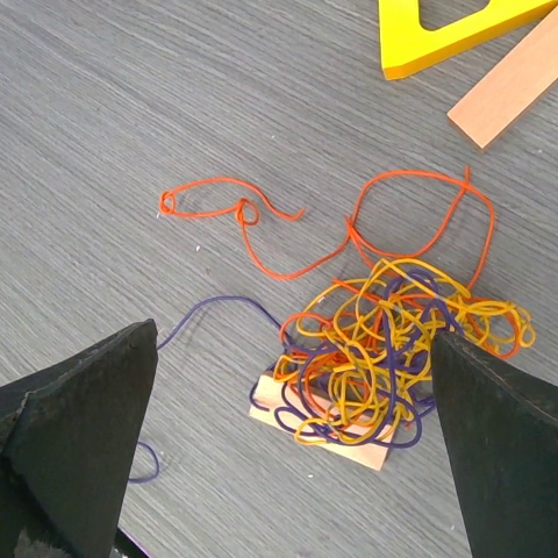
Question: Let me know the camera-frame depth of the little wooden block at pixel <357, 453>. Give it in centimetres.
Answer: 25.8

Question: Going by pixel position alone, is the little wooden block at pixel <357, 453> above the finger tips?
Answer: no

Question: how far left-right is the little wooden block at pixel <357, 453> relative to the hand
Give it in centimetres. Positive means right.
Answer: +3.2

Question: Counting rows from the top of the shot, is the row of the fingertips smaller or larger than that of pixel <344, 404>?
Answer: smaller

